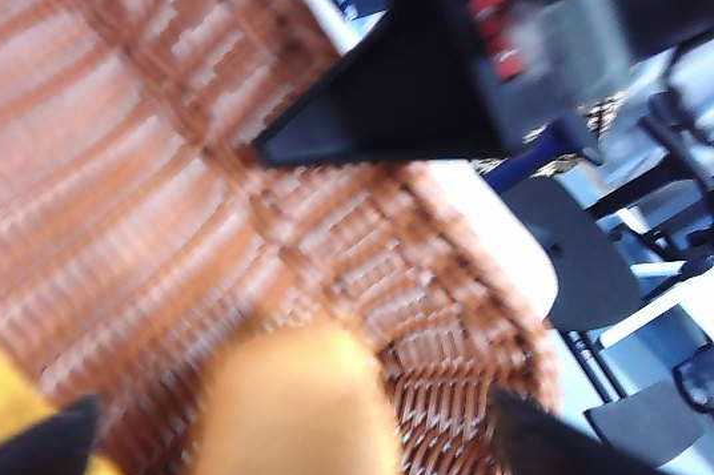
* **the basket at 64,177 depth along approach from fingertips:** 107 mm
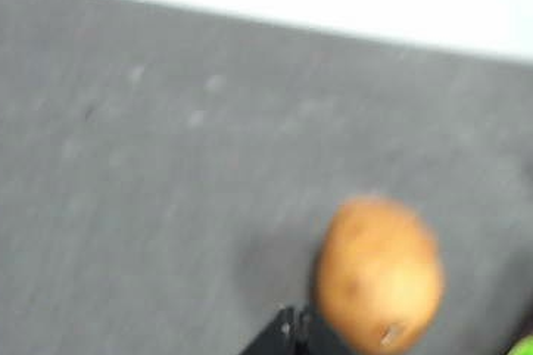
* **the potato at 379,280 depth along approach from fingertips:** 165 mm
